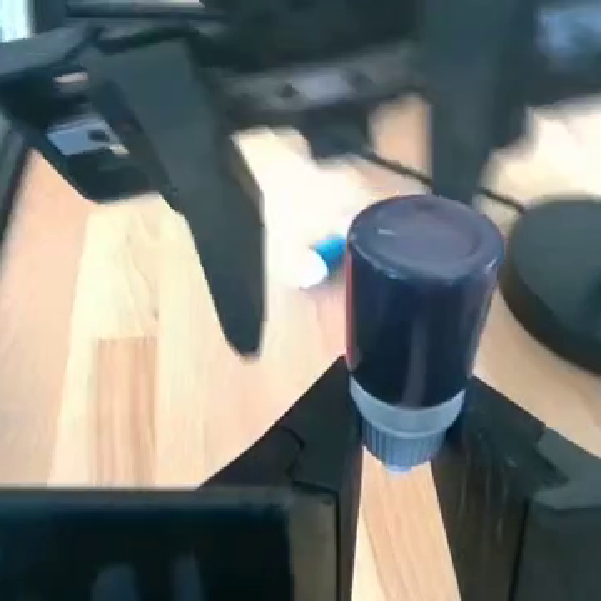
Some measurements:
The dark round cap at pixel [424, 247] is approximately 1.8 centimetres in width.
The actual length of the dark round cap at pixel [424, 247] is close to 2.9 centimetres.
